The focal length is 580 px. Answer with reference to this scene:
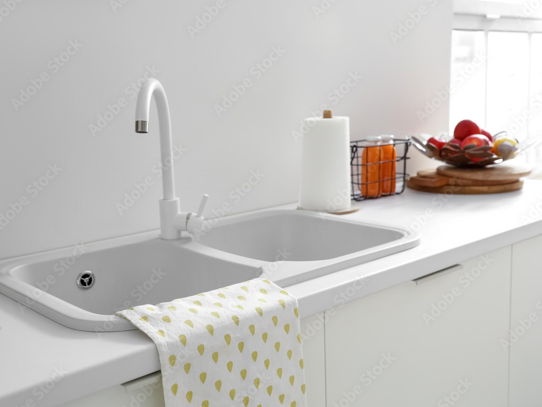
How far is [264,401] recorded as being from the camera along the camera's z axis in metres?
0.88

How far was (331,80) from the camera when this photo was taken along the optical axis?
1770 mm

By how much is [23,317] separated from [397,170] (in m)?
1.43

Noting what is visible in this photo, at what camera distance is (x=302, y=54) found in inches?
66.2

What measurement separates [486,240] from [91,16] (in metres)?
1.00

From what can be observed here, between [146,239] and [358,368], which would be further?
[146,239]

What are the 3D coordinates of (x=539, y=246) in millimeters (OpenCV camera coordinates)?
(670, 107, 1421)

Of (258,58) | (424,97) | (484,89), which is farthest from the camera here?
(484,89)

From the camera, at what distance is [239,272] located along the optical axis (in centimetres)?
112

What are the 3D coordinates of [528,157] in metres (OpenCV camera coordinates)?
(1.23, -0.22, 2.72)

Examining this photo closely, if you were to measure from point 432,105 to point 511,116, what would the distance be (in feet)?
2.33

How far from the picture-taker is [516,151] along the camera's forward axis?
1768 mm

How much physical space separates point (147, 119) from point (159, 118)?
0.60ft

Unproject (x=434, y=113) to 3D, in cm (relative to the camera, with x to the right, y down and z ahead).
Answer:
(61, -34, 214)

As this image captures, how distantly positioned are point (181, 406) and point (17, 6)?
2.85 ft

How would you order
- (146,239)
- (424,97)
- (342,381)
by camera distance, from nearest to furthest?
(342,381) < (146,239) < (424,97)

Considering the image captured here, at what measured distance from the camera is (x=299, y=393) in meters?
0.92

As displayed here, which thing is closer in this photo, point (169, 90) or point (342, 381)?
point (342, 381)

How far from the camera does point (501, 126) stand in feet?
8.50

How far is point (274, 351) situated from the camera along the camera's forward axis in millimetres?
881

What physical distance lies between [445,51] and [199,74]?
1081mm

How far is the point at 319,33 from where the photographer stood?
1715mm

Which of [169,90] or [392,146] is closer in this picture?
[169,90]
